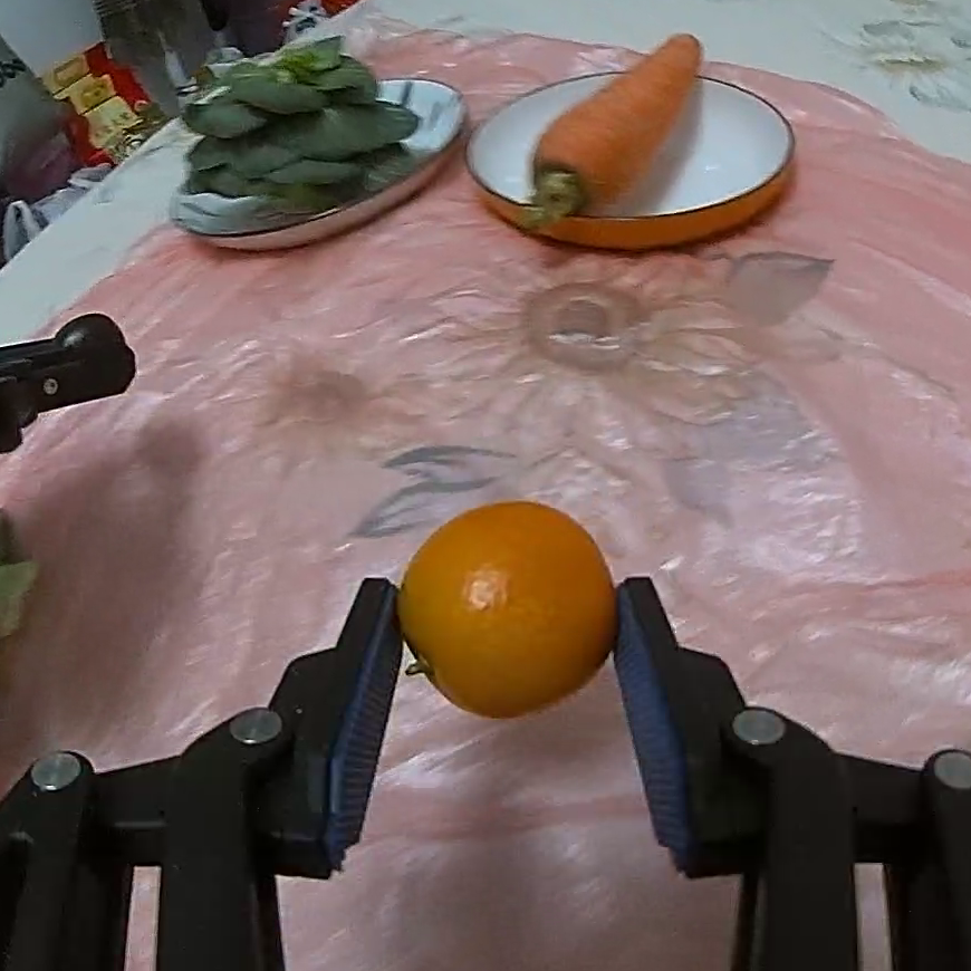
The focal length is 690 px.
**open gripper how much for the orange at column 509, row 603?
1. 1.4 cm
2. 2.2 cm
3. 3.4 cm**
3

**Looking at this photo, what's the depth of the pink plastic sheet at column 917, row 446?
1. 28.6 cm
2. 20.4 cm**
2

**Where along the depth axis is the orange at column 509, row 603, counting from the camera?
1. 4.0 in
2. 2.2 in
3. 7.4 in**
1

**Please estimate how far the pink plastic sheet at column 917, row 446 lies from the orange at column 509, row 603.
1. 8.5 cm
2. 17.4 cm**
2

